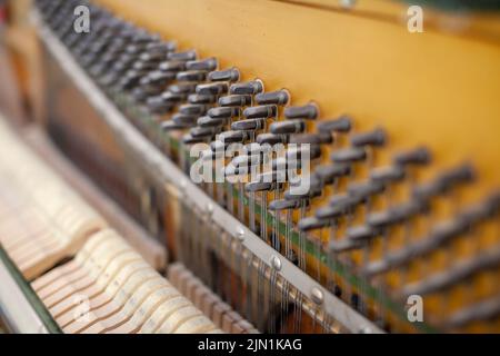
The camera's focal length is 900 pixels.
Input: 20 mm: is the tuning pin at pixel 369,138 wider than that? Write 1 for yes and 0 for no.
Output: 0
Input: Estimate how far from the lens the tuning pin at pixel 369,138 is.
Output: 549 mm.
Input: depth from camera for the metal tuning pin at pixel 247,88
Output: 638 mm.
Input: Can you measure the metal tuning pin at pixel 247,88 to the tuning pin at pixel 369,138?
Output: 122 mm.
